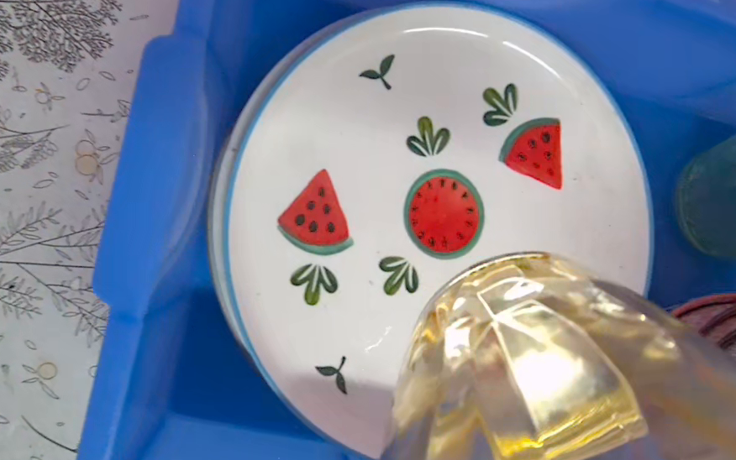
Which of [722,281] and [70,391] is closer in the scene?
[70,391]

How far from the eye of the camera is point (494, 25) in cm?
26.7

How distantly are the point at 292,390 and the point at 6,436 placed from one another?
14.9 cm

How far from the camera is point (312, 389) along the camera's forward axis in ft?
0.867

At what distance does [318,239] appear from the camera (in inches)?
10.59

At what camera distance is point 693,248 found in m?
0.336

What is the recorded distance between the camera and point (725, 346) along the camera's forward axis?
232 millimetres

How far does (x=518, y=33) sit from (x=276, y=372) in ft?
0.613

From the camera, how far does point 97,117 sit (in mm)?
286

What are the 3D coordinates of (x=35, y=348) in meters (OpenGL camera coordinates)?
(-0.165, -0.055, -0.283)

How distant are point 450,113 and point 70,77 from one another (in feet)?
0.624

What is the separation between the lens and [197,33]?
0.199 m

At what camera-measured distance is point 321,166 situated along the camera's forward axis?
26.8cm

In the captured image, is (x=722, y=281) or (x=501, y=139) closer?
(x=501, y=139)

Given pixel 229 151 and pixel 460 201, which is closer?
pixel 229 151

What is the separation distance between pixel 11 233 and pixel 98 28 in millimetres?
105

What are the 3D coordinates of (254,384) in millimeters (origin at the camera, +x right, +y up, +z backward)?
(-58, -75, -294)
